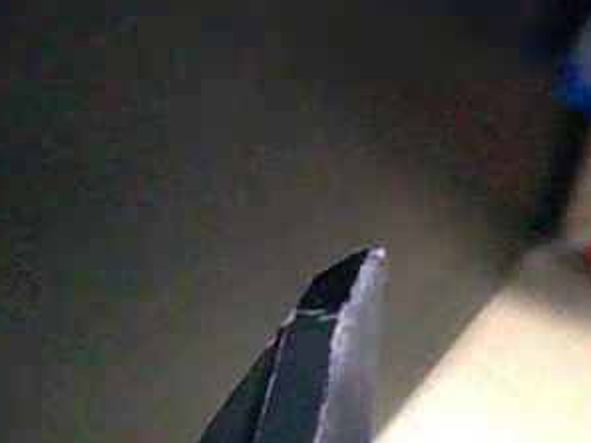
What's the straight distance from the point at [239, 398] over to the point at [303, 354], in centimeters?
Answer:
About 0.8 cm apart.
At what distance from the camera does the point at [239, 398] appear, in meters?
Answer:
About 0.087 m from the camera.
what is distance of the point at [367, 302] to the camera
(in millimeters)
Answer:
The depth is 106 mm.
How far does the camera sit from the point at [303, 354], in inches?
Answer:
It's about 3.5 in away.
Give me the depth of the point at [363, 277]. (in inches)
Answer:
That's 4.3 in.
